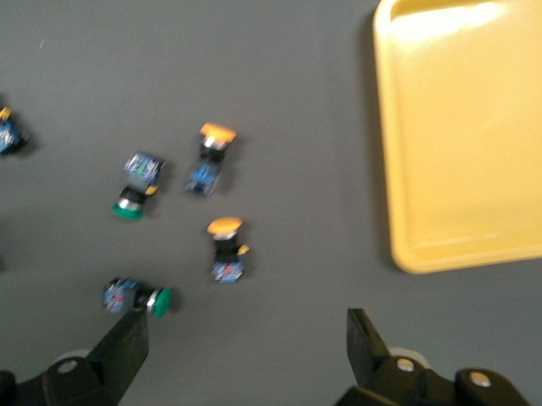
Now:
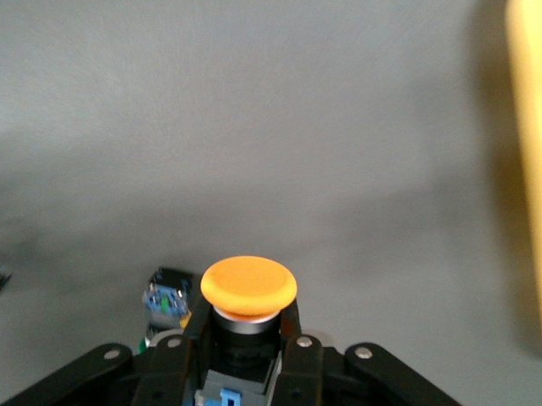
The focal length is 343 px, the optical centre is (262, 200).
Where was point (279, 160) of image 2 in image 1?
[237, 92]
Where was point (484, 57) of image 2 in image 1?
[366, 53]
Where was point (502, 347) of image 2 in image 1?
[368, 259]
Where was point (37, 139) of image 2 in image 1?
[81, 45]
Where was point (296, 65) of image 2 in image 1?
[258, 34]
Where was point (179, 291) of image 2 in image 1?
[152, 165]
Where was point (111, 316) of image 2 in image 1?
[94, 188]
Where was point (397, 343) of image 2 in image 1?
[297, 245]
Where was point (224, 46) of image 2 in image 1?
[217, 13]
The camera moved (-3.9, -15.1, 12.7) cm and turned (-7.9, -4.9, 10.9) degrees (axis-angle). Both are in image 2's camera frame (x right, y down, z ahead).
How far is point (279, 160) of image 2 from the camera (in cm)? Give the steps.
In image 1: (237, 92)
Lens distortion: small
With the camera's turn undone = (237, 92) rotated by (7.9, 4.9, -10.9) degrees = (240, 43)
Shift in y = 43 - 160 = -117 px
Pixels from centre = 43 - 200 = -157 px
Depth = (focal length * move down - pixels from centre * move ahead) / shift = (343 * (-15.1) - (-157) * 12.7) / (-117) = (-5179.3 - (-1993.9)) / (-117) = -3185.4 / (-117) = 27.2 cm
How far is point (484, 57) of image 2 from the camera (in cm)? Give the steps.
In image 1: (366, 53)
Lens distortion: small
With the camera's turn undone = (366, 53) rotated by (7.9, 4.9, -10.9) degrees = (370, -34)
Shift in x = 370 - 484 = -114 px
Pixels from centre = 370 - 262 = 108 px
Depth = (focal length * move right - pixels from centre * move ahead) / shift = (343 * (-3.9) - 108 * 12.7) / (-114) = (-1337.7 - 1371.6) / (-114) = -2709.3 / (-114) = 23.8 cm
